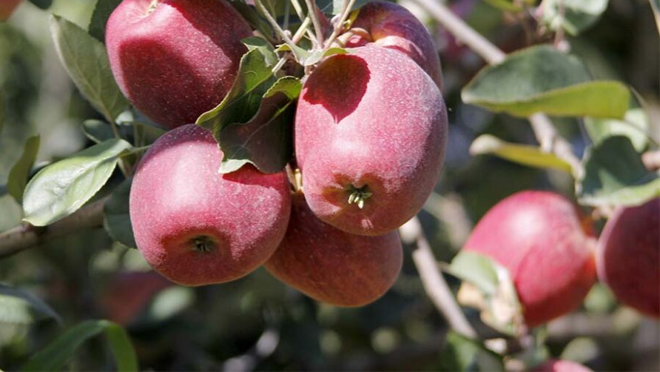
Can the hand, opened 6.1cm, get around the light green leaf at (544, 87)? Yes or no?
Yes.
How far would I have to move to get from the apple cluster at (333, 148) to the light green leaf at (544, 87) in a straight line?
23.5cm.
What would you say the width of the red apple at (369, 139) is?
7.4cm.
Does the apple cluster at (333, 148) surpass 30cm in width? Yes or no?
No.
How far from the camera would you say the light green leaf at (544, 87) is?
76.8cm.
